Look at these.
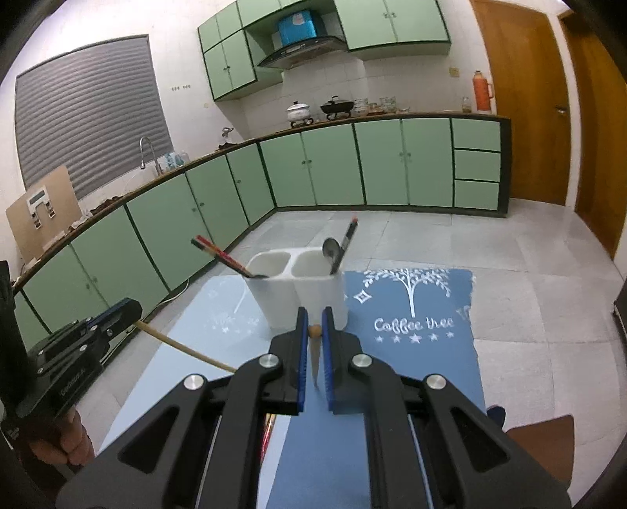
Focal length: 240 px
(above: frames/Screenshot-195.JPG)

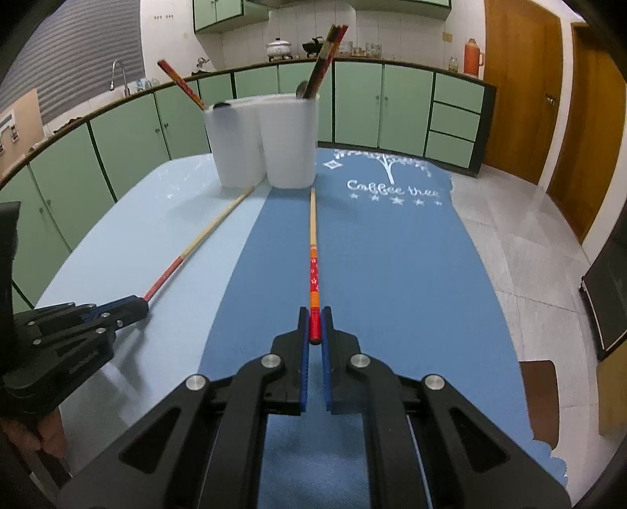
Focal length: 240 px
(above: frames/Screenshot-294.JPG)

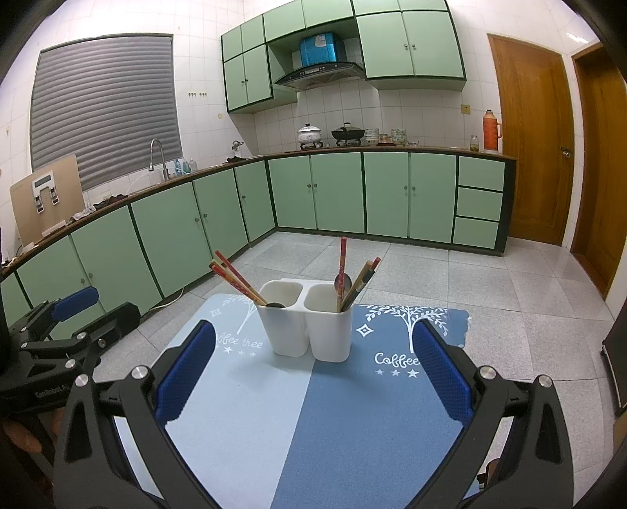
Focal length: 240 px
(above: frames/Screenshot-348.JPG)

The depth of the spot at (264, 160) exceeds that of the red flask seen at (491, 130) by 0.901 metres.
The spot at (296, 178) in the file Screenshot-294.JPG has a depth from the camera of 0.307 metres.
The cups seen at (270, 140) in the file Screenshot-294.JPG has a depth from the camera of 0.272 metres.
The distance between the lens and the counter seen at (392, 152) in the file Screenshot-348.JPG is 1.595 metres.
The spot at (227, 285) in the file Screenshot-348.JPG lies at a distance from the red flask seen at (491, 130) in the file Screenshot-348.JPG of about 2.267 metres.
